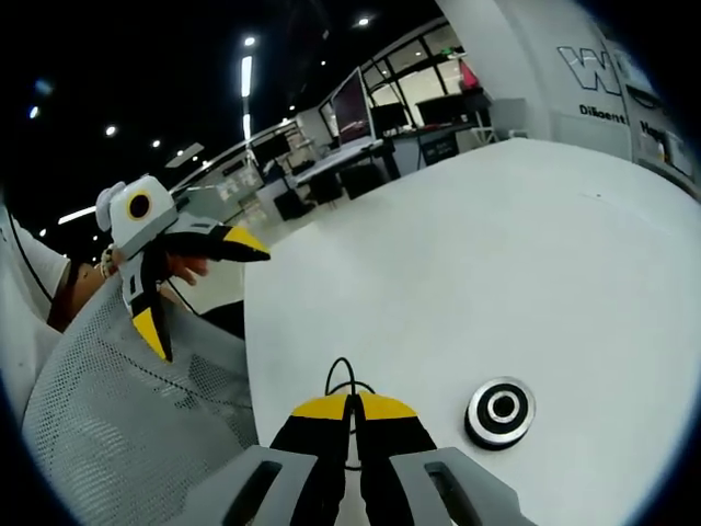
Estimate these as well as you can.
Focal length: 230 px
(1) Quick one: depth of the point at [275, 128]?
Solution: The camera is 384.8 cm from the point at [275, 128].
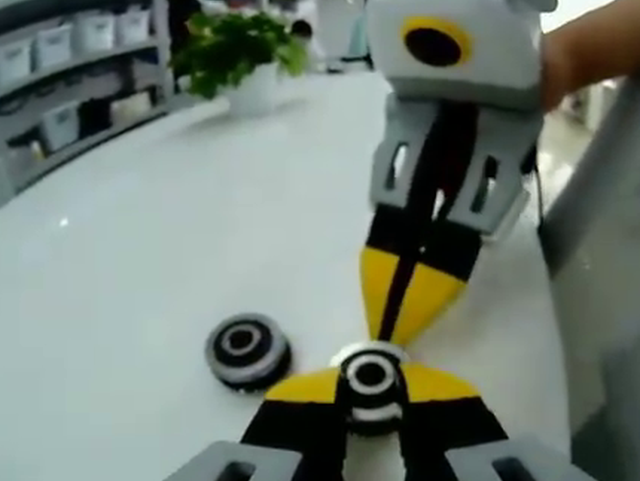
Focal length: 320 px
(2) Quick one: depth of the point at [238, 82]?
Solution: The camera is 67.4 cm from the point at [238, 82].
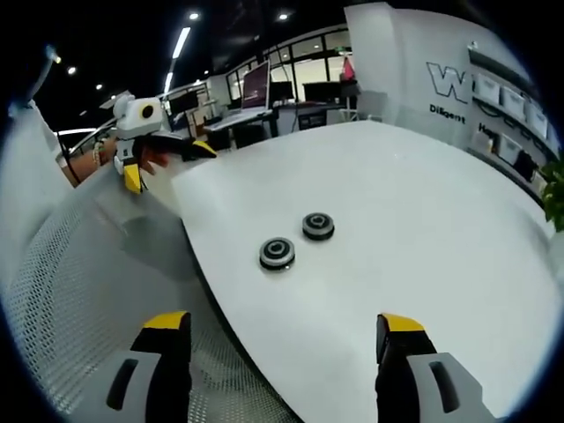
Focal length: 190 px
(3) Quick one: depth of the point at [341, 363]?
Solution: The camera is 12.8 cm from the point at [341, 363].
